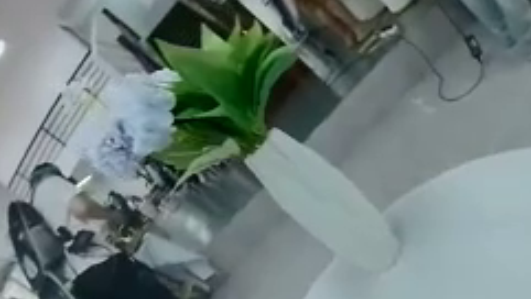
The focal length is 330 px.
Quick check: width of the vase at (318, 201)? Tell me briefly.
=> Around 70 mm across.
